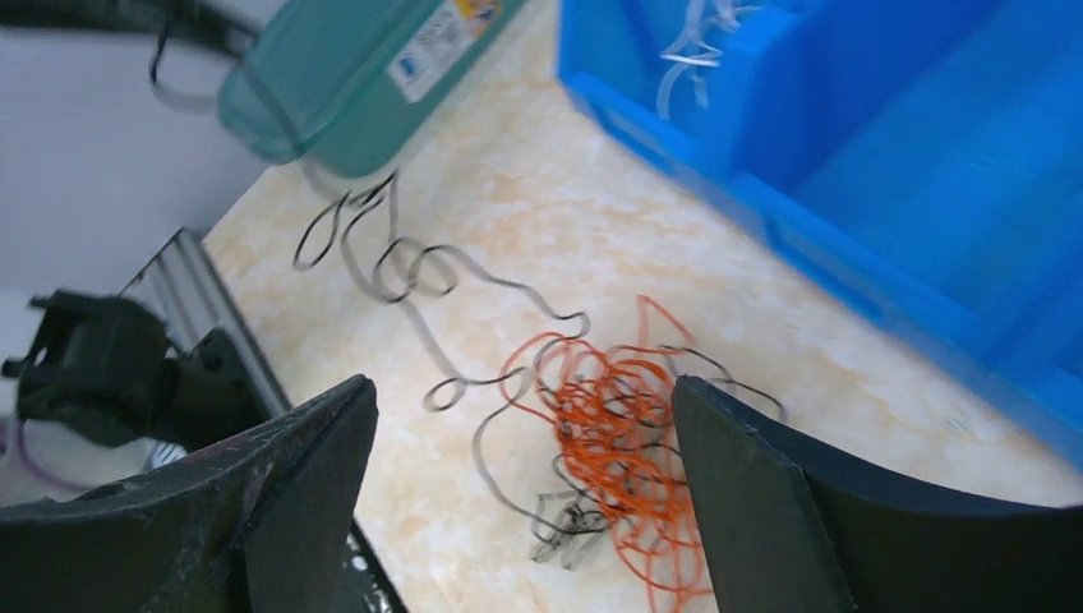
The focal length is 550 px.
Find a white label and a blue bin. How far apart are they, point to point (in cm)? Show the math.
White label: at (441, 41), depth ≈ 48.5 cm
Blue bin: at (881, 143), depth ≈ 31.5 cm
Gap in the image plane ≈ 31.8 cm
Depth gap = 48.5 − 31.5 = 17.0 cm
Straight-line distance = √(gap in the image plane² + depth gap²) = √(31.8² + 17.0²) = 36.1 cm
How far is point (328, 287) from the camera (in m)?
0.486
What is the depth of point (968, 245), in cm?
27.2
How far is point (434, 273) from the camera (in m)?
0.434
